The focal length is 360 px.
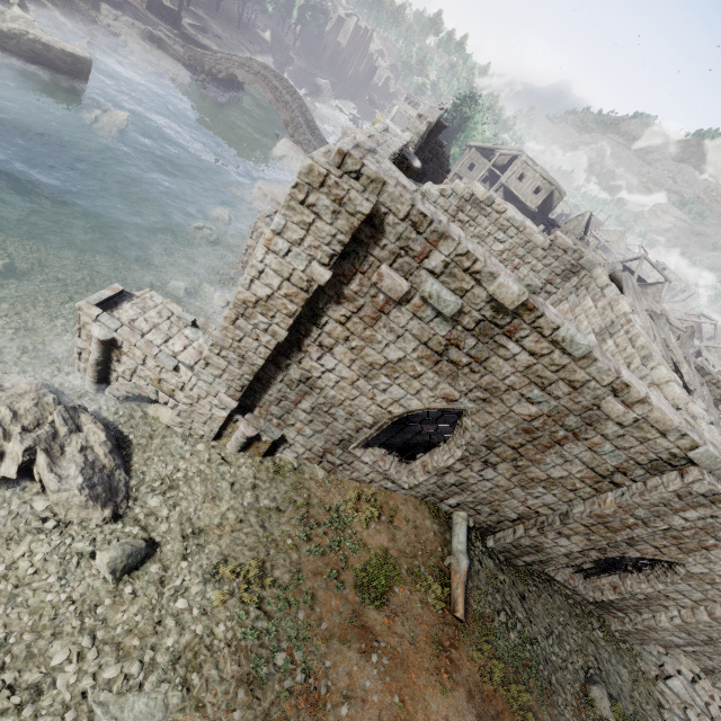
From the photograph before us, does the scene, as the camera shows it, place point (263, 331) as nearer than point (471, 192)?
Yes

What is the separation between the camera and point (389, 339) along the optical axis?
7590 millimetres

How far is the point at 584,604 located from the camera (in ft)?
38.7

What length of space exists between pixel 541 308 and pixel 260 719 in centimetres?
898

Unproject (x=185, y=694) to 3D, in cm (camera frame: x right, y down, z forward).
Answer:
(-318, 606, 654)

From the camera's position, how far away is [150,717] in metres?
6.18

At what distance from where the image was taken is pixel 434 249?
249 inches

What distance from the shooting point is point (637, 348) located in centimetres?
1080

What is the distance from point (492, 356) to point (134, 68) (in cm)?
4001

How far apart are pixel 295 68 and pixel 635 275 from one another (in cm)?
7401

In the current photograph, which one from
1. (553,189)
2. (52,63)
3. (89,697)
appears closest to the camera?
(89,697)

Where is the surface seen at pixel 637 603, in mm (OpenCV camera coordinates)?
(8457, 7424, 11023)

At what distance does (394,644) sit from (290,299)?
24.5ft

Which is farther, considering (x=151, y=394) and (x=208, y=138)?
(x=208, y=138)

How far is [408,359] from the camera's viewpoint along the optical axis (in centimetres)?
775

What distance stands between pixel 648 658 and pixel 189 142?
3890cm

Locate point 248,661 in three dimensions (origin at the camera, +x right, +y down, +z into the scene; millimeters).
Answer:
(-2195, 5901, 7059)

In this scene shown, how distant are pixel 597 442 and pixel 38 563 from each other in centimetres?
1200

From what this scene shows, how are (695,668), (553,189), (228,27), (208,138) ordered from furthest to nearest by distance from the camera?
(228,27), (553,189), (208,138), (695,668)

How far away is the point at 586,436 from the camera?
25.6 ft

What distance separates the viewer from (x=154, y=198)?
20797mm

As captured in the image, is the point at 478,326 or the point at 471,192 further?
the point at 471,192

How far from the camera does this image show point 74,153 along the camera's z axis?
19.9 m
